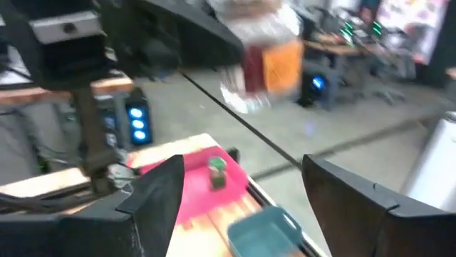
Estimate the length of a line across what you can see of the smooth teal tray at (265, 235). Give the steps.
Real size ≈ 15.9 cm
Opposite edges: (228, 231), (301, 231)
Size in the image = 301 - 228 = 73 px
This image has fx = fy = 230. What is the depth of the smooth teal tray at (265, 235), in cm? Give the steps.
Distance from the camera = focal length * real size / size in the image = 230 * 15.9 / 73 = 50.1 cm
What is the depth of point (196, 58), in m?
0.103
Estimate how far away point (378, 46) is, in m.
3.535
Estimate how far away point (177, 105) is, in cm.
338.8
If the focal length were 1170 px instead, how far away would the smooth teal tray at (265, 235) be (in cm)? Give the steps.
Distance from the camera = focal length * real size / size in the image = 1170 * 15.9 / 73 = 254.8 cm
